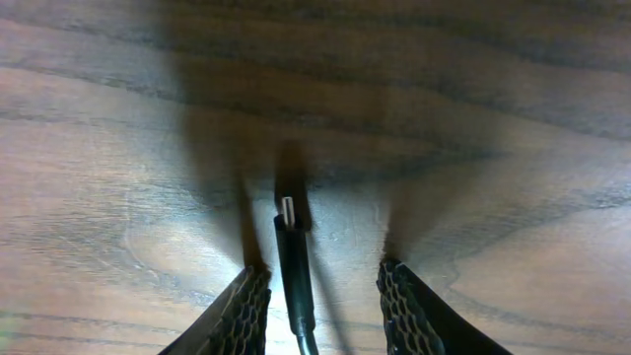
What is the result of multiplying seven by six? Forty-two
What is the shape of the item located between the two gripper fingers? Long, thin and rod-like
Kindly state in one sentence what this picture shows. The picture shows a close view of a thin, dark object between the ridged fingers of a gripper above a wood-grained surface.
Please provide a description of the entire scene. A brown wooden surface with dark, curving grain fills the view. A slender black item with a narrow, lighter tip lies between two black, ridged gripper fingers at the lower edge. Soft shadows fall across the wood, and a faint green blur is visible at the lower left.
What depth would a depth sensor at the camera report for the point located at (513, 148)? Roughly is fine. I'd say 73 mm.
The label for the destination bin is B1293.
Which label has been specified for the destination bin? B1293
